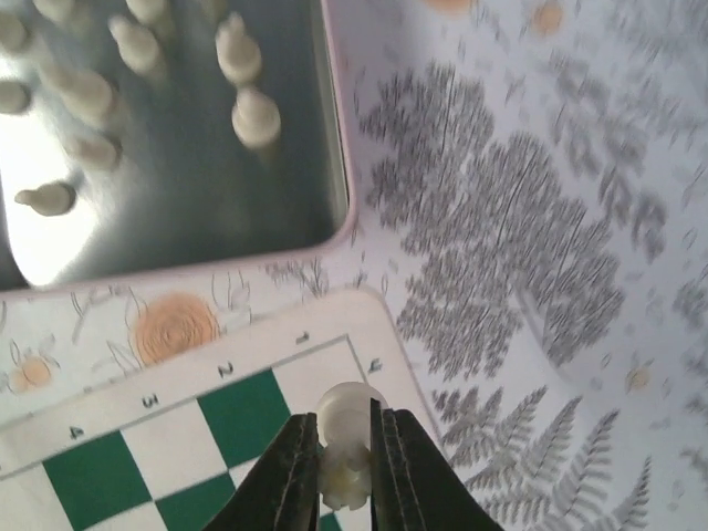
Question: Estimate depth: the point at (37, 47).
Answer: About 198 millimetres

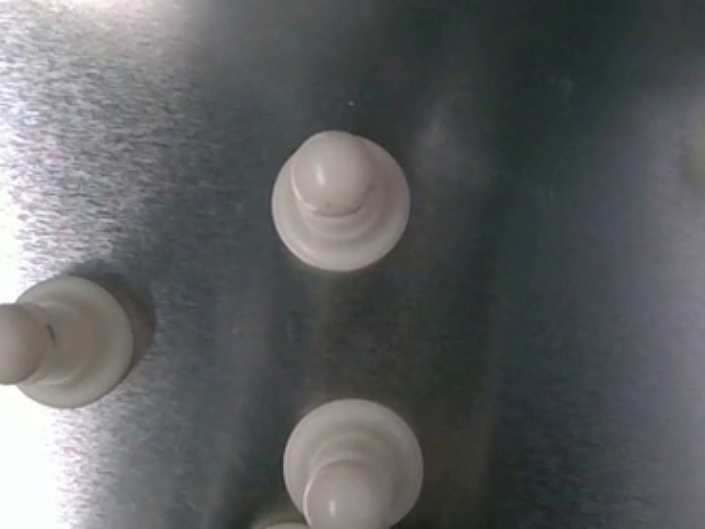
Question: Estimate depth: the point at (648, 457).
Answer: About 99 millimetres

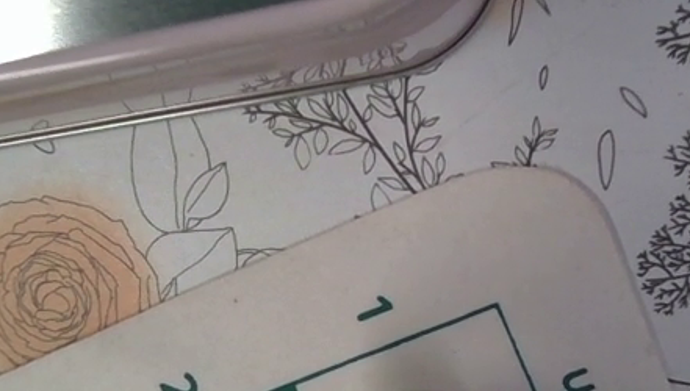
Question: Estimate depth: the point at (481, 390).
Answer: About 110 millimetres

